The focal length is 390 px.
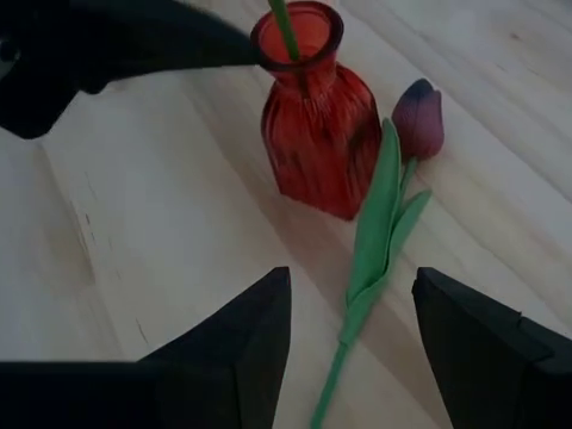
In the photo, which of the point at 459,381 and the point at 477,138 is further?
the point at 477,138

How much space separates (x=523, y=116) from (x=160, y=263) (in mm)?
243

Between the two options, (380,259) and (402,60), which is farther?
(402,60)

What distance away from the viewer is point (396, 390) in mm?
185

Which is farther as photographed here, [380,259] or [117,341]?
[117,341]

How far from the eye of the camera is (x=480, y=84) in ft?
0.793

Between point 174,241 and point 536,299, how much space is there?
0.209 m

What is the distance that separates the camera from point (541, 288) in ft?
0.612

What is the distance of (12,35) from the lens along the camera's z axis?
0.150 meters

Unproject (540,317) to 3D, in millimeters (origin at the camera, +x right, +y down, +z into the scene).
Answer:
(128, 52, 181)

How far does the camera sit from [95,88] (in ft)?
0.585

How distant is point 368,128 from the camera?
0.624ft

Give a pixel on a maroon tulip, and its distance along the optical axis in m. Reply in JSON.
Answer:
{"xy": [420, 119], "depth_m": 0.213}

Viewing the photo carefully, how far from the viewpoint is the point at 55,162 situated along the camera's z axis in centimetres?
30.0

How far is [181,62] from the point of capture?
155mm

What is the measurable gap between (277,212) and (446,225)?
10.0cm

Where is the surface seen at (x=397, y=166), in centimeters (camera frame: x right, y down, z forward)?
(6.2, -2.7, 20.9)
